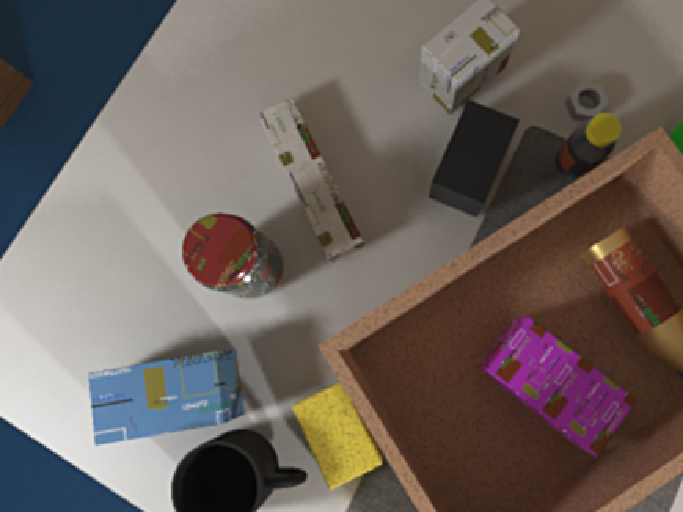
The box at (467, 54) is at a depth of 62.1 centimetres.
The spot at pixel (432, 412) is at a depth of 66.0 centimetres.
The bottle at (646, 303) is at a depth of 60.5 centimetres.
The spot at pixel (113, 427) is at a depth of 61.2 centimetres.
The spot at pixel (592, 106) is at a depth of 69.3 centimetres.
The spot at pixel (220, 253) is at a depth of 57.1 centimetres.
